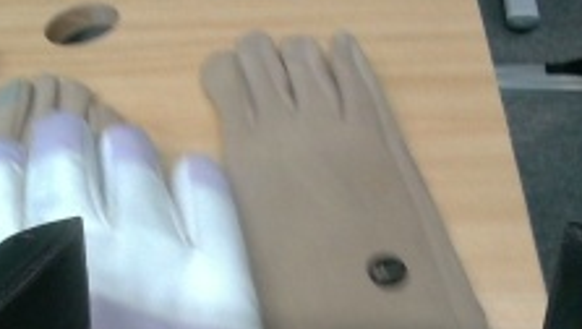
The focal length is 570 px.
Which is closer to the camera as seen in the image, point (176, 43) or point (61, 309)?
point (61, 309)

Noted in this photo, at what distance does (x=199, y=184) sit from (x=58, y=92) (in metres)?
0.13

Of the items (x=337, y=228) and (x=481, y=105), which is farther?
(x=481, y=105)

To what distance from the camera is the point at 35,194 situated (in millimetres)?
208

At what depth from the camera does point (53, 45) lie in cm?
36.3

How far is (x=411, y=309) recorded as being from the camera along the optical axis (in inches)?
7.95

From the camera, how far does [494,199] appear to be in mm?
251

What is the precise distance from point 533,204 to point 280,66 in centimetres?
85.8

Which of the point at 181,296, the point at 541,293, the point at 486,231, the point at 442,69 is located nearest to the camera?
the point at 181,296

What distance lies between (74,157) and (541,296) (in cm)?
19.0

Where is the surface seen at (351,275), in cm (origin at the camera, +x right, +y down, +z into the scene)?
(2.3, 4.2, 21.4)

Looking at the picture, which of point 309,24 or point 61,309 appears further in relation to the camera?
point 309,24

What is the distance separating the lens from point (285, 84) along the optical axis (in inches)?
11.37

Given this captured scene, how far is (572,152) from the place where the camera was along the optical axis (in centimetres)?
111.0

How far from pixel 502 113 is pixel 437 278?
0.12 m

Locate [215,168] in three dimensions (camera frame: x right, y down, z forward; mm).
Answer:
(-33, 2, 246)

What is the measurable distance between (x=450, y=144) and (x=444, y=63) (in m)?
0.06

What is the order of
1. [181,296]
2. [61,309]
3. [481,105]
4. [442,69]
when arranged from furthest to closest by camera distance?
[442,69], [481,105], [181,296], [61,309]

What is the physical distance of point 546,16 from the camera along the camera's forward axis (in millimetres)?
1420

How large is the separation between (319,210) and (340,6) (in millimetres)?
178

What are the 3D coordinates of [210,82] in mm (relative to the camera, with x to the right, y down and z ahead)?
(-44, -44, 311)

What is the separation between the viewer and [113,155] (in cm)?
23.5

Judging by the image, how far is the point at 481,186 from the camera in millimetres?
257
